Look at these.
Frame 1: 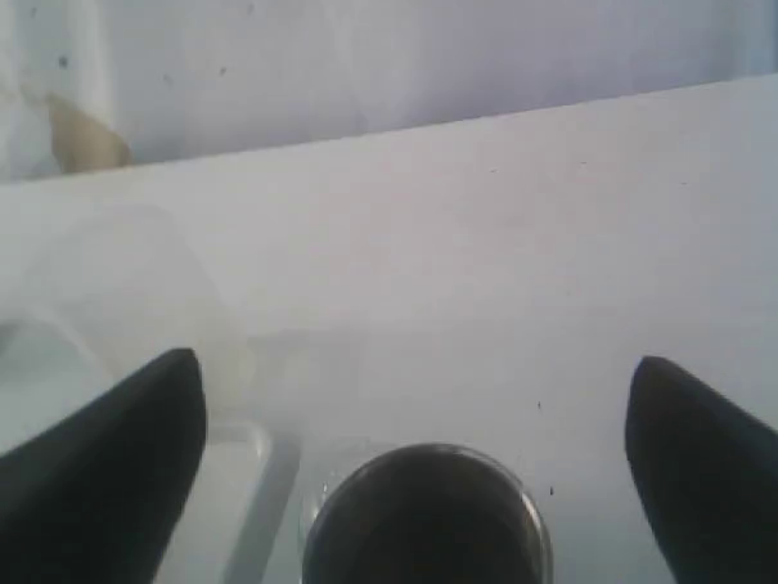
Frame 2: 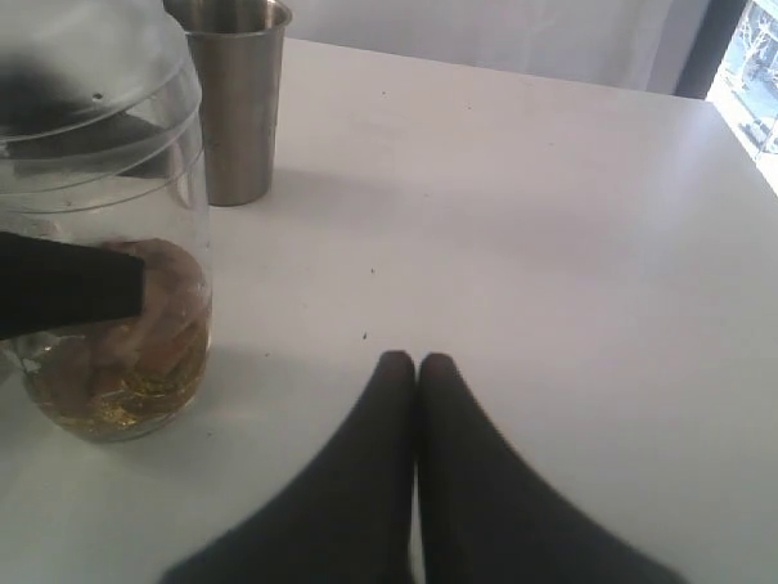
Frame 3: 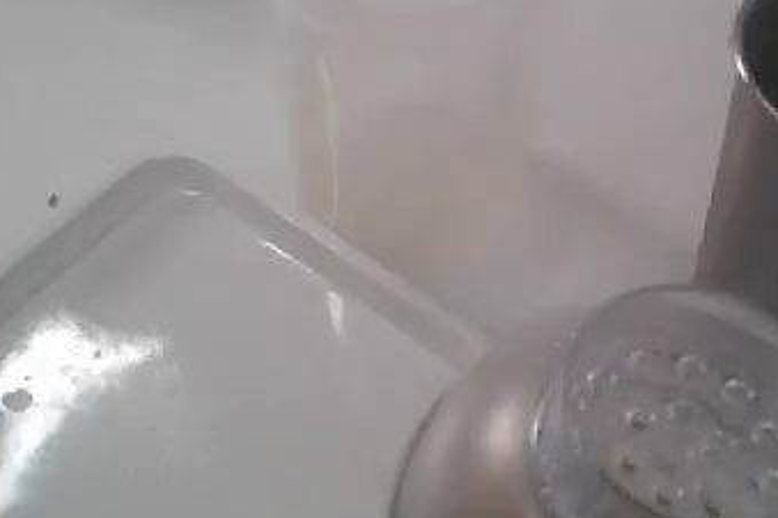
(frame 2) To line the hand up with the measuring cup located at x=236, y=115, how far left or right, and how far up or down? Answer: Correction is 4.2 inches left and 0.5 inches up.
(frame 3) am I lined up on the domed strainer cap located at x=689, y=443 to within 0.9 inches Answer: nope
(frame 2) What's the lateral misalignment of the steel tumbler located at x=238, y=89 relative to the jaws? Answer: 4.0 inches left, approximately.
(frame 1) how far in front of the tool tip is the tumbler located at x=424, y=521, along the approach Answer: 4.3 inches or so.
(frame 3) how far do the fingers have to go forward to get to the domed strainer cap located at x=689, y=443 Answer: Still 1.7 inches.
